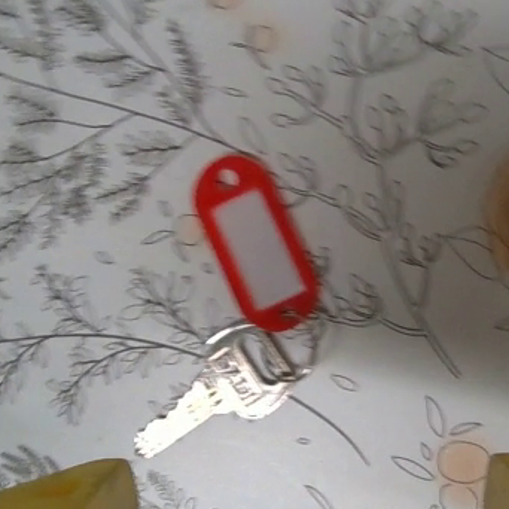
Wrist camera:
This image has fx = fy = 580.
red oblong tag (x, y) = [255, 235]
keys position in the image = [225, 393]
